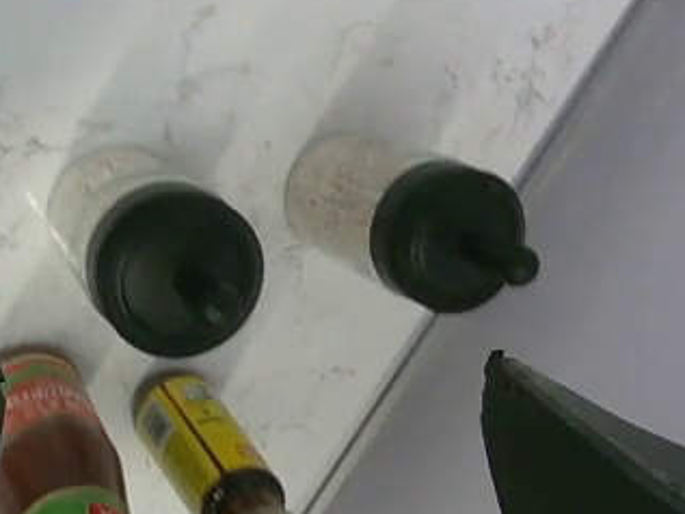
[request] Based on this photo, what's the distance between point (x=394, y=212) and the small yellow-labelled bottle at (x=215, y=471)?
[reply] 5.0 inches.
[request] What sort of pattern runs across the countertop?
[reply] Faint grey marble-like veining
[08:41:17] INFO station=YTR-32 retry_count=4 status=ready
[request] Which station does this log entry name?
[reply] The log entry names station YTR-32.
[request] From where the camera stands, is point (x=111, y=171) or point (x=662, y=394) closer?
[reply] Point (x=111, y=171).
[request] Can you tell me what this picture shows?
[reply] Two clear containers with dark knobbed lids sit on a pale veined surface near two bottles, with a dark gripper part poking in at the lower right.
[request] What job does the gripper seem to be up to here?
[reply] It may be about to pick up one of the containers or bottles, though it isn't holding anything visible yet.
[request] Report the depth value at the small yellow-labelled bottle at (x=215, y=471).
[reply] 13.3 inches.
[request] Which is nearer to us in this shot, point (x=394, y=212) or point (x=418, y=329)?
[reply] Point (x=394, y=212).
